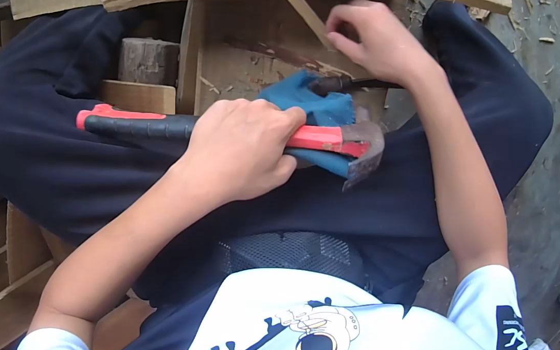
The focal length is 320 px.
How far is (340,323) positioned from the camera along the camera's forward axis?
0.728ft

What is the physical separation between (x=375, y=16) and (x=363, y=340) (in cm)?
30.8

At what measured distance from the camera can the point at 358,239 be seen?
1.248 ft

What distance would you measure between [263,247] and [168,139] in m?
0.150

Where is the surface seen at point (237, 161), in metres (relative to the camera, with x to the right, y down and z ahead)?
(-0.036, -0.012, 0.267)

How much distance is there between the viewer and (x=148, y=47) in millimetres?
469

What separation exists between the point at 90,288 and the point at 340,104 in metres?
0.311

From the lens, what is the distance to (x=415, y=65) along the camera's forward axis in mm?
299

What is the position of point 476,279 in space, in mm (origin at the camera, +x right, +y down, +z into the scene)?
(219, 117, 286)

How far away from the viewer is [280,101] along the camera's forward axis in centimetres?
38.1

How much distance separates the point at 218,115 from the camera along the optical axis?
28.0 centimetres

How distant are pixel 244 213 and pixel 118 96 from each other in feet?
1.065

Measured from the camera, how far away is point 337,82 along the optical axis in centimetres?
45.0

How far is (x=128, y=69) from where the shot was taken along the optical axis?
478 millimetres

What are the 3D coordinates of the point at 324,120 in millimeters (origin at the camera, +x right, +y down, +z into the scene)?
(48, -58, 336)

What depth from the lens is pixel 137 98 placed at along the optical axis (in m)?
0.477
